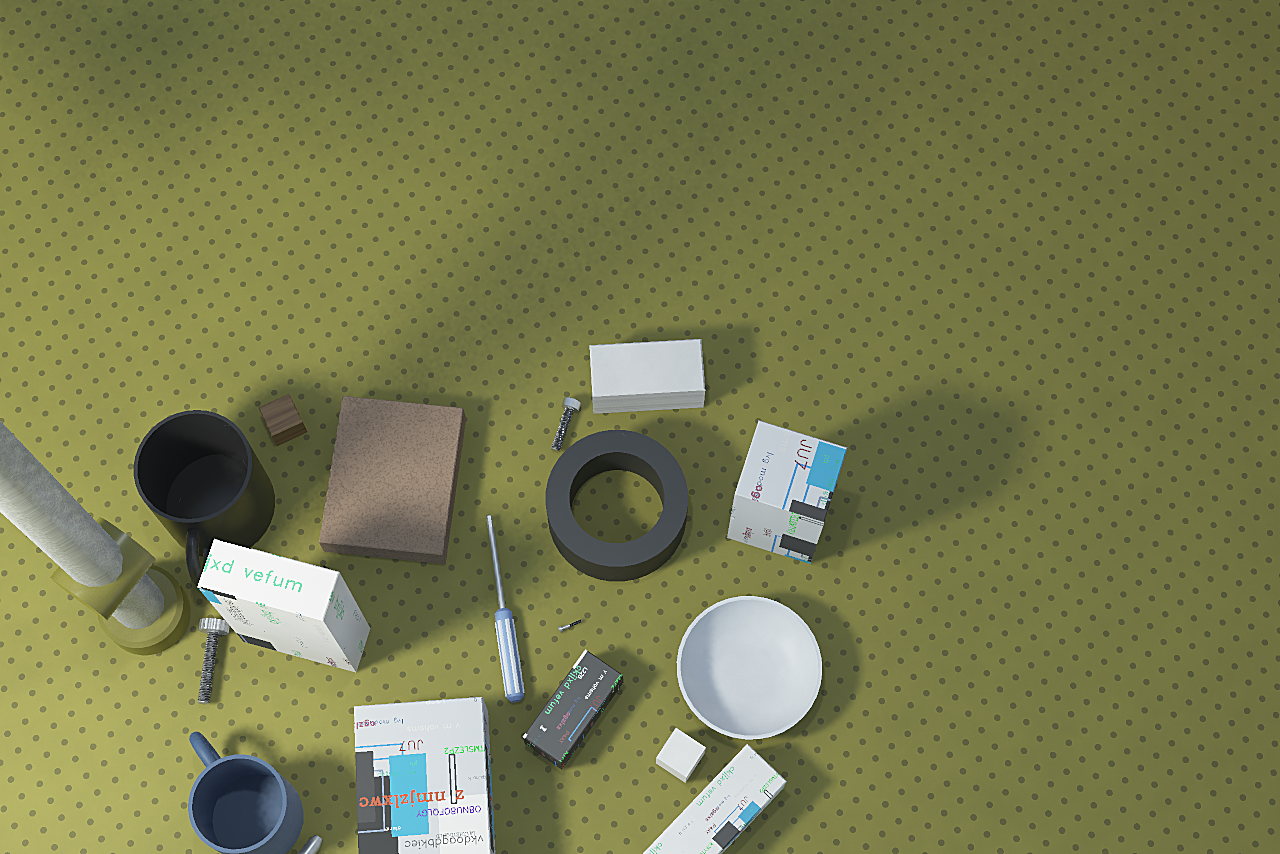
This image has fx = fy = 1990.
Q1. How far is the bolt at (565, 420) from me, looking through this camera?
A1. Around 5.4 ft.

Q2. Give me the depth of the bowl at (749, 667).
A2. Maybe 5.2 ft.

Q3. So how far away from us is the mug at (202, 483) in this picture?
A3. 5.4 ft, roughly.

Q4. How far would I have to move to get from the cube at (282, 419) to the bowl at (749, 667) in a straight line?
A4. Roughly 1.4 ft.

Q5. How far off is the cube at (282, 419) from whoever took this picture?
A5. Roughly 5.3 ft.

